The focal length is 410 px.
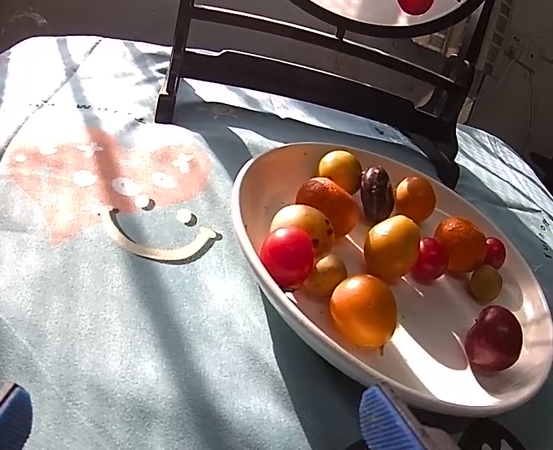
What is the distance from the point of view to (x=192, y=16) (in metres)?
0.386

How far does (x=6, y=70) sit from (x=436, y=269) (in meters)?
0.478

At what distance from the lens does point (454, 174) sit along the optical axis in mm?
472

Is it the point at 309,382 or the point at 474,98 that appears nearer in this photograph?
the point at 309,382

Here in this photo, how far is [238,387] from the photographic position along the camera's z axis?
0.179m

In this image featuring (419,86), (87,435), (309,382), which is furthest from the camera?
(419,86)

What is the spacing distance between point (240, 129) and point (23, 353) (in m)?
0.284

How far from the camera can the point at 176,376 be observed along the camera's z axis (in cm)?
17.1

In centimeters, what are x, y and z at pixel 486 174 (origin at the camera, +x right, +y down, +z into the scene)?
(30.3, -7.7, 53.0)

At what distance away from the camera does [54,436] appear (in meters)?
0.129

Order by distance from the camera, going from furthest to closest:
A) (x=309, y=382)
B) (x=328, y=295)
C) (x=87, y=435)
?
(x=328, y=295) > (x=309, y=382) > (x=87, y=435)

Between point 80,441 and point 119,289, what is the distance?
3.33 inches

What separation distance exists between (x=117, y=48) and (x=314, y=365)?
0.521 m

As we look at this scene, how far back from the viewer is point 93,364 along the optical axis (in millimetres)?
160

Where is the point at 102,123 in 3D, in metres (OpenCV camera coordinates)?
(-0.145, -0.091, 0.322)

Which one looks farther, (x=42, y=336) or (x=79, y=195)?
(x=79, y=195)

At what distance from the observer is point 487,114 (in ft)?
3.811

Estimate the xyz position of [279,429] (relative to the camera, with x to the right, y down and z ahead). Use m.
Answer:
(0.004, 0.090, 0.168)

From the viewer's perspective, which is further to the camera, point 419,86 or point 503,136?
point 503,136

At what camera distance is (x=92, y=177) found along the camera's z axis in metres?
0.260

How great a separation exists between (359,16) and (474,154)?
30.4 centimetres

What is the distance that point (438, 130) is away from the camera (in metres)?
0.499

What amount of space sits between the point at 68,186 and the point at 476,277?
29.8cm
